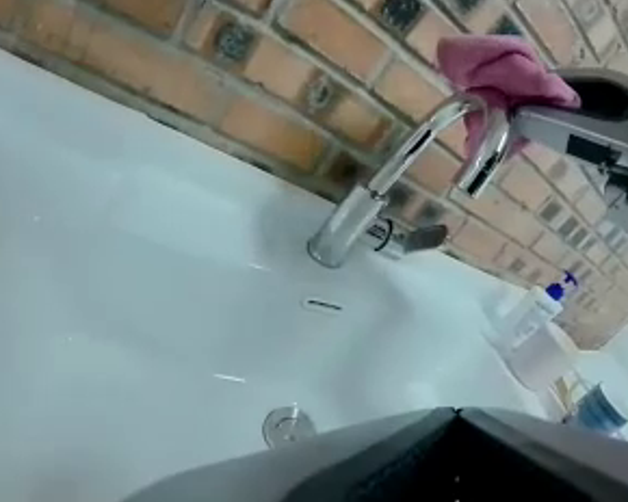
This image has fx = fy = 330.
### Need depth of the faucet located at (373, 195) from the camera. I need it in m.
roughly 0.34 m

### Let me know the depth of point (282, 275). I need it in m.
roughly 0.38 m

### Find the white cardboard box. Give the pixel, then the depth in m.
I can't see the white cardboard box here.

### Distance of point (360, 150) from the lens (m)?
roughly 0.39 m

### At what distance from the camera does the cloth appear (m)?
roughly 0.19 m

